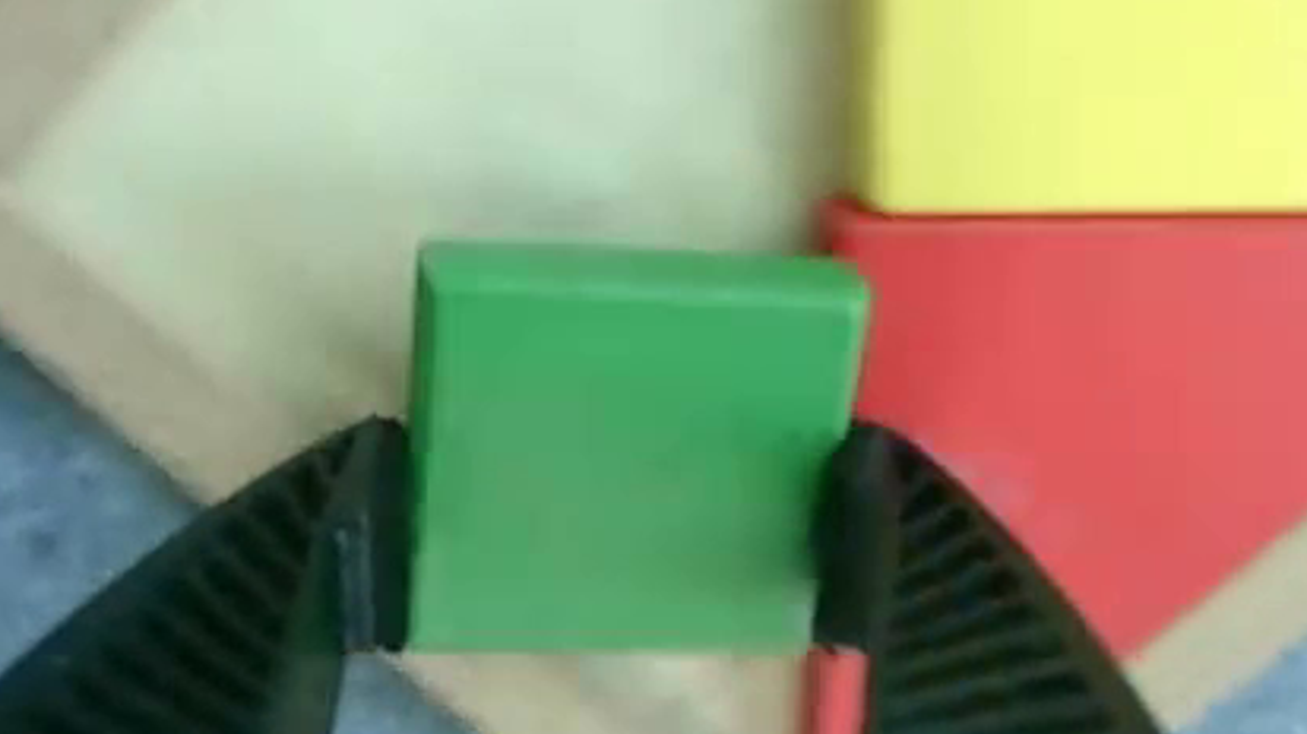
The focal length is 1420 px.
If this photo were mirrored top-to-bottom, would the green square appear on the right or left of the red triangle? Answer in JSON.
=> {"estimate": "left"}
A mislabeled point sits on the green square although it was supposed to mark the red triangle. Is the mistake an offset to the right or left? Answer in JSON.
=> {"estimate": "left"}
